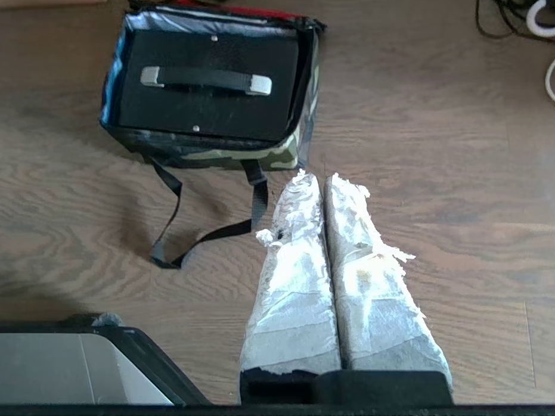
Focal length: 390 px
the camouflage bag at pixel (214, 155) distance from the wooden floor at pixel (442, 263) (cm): 41
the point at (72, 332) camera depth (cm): 40
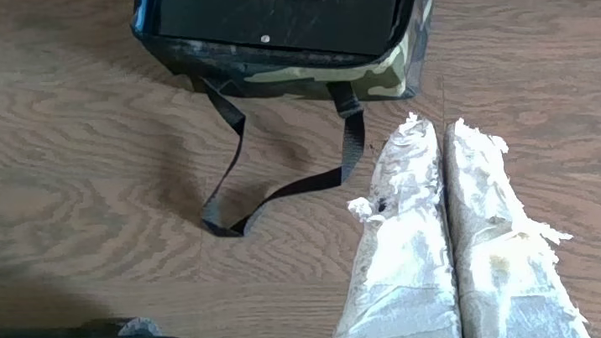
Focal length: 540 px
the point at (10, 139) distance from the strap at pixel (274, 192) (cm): 38
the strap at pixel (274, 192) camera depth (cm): 70
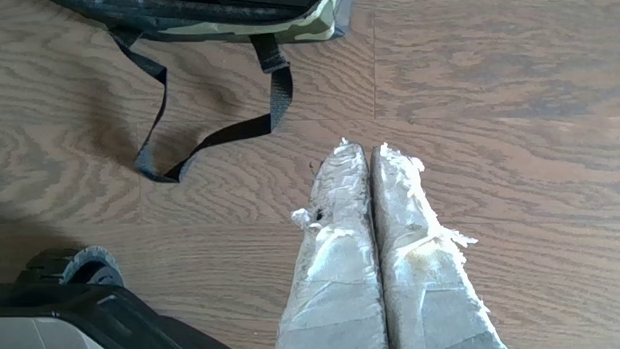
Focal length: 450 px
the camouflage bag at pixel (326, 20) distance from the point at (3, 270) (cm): 55
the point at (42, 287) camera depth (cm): 39
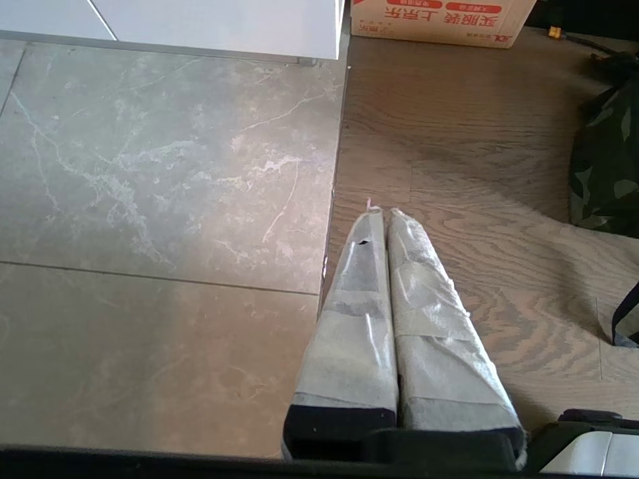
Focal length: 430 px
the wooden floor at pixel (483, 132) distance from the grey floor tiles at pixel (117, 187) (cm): 66
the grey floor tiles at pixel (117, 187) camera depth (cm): 76
